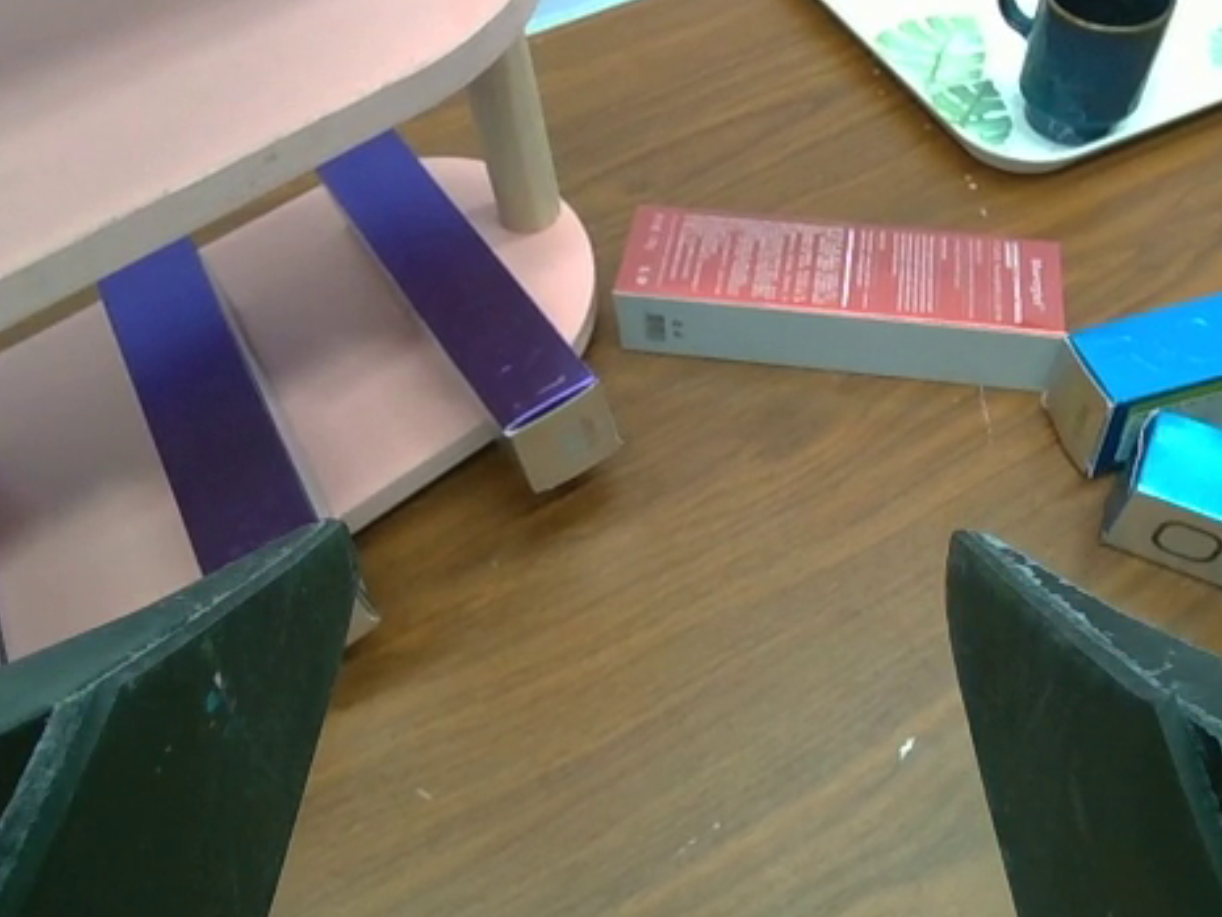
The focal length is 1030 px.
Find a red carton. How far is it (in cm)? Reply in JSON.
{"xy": [915, 303], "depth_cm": 44.1}
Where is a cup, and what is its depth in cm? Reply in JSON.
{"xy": [1097, 22], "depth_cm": 53.2}
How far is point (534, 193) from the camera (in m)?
0.47
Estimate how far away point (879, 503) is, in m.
0.43
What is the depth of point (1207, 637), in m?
0.39
